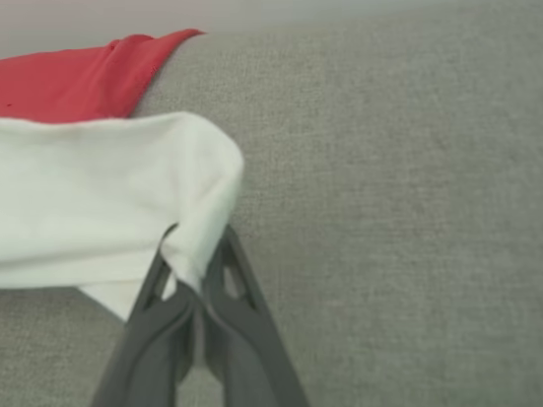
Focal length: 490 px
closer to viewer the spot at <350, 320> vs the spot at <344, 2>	spot at <350, 320>
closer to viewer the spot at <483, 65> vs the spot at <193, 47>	spot at <483, 65>
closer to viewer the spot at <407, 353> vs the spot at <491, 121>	spot at <407, 353>
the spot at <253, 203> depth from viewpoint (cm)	18.4
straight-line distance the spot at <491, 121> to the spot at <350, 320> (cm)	10.3
